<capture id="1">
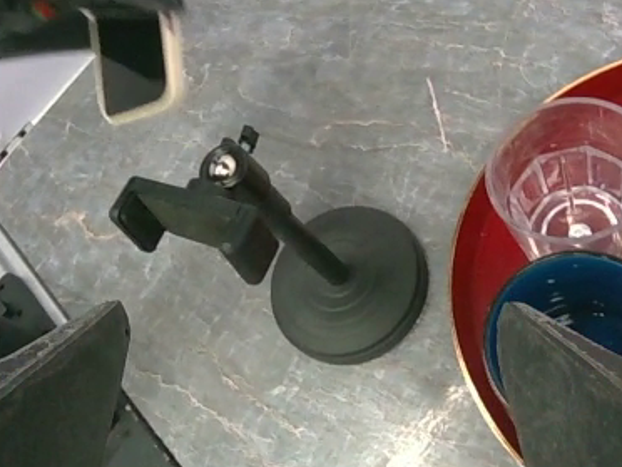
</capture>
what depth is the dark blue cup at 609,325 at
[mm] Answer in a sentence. Relative to the camera, the dark blue cup at 609,325 sits at a depth of 359 millimetres.
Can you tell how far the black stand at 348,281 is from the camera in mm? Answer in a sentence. From the lens, the black stand at 348,281 is about 438 millimetres away.
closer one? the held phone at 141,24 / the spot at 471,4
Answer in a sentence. Between the held phone at 141,24 and the spot at 471,4, the one closer to the camera is the held phone at 141,24.
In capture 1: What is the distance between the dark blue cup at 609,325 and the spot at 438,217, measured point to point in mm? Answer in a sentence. Measured point to point, the dark blue cup at 609,325 and the spot at 438,217 are 135 millimetres apart.
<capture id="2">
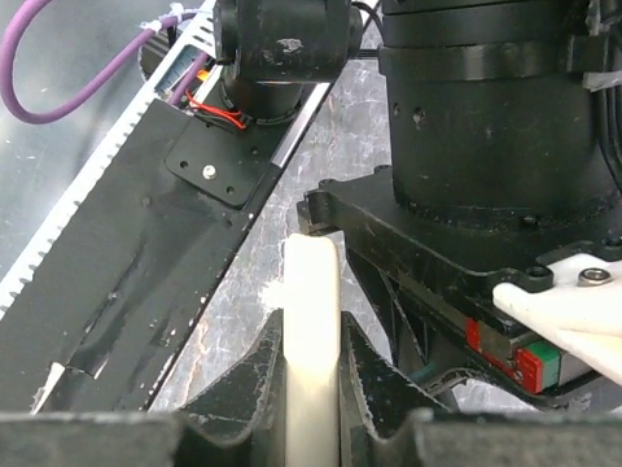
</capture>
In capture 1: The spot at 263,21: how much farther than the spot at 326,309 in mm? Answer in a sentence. The front-to-back separation from the spot at 326,309 back to the spot at 263,21 is 165 millimetres.
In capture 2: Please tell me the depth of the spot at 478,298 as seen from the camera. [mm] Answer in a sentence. Along the camera's viewing axis, the spot at 478,298 is 97 millimetres out.
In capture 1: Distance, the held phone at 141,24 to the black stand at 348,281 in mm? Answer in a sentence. As the crow flies, the held phone at 141,24 to the black stand at 348,281 is 208 millimetres.
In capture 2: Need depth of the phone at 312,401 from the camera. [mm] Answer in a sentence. Relative to the camera, the phone at 312,401 sits at a depth of 99 millimetres.
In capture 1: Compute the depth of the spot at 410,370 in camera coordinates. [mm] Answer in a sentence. The range from the camera to the spot at 410,370 is 416 millimetres.
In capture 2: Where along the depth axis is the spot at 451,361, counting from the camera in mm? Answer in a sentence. The estimated depth of the spot at 451,361 from the camera is 158 millimetres.
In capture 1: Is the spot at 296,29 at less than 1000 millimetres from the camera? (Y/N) Y
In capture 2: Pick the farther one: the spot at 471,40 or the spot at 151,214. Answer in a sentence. From the camera's viewpoint, the farther of the spot at 471,40 and the spot at 151,214 is the spot at 151,214.
